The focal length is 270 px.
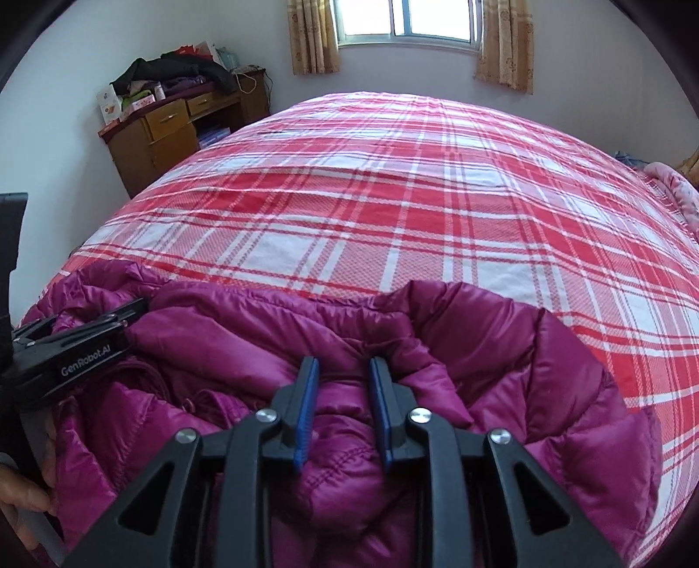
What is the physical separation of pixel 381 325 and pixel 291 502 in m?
0.08

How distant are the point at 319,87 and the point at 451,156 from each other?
1843 mm

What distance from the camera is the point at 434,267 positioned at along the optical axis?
0.567ft

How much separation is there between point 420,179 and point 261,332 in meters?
0.23

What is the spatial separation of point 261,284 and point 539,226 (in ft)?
0.81

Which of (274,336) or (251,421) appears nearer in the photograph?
(251,421)

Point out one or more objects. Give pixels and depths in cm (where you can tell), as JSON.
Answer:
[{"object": "pink quilt", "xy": [673, 184]}, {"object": "jacket", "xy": [545, 358], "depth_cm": 9.2}, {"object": "wooden cabinet", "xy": [166, 127], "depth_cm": 100.2}]

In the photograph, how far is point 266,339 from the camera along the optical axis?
0.12m

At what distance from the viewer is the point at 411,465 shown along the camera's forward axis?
6.5 centimetres

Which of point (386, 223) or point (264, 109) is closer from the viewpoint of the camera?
point (386, 223)

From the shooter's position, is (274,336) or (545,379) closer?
(545,379)

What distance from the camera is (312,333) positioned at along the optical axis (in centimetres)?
12.2

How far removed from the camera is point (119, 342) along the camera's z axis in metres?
0.11

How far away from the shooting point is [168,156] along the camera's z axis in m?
1.10

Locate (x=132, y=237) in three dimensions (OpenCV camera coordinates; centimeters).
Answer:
(-24.3, -7.3, 23.9)

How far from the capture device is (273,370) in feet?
0.37

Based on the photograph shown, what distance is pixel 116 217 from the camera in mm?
306

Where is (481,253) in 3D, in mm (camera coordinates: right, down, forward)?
(103, -34, 176)
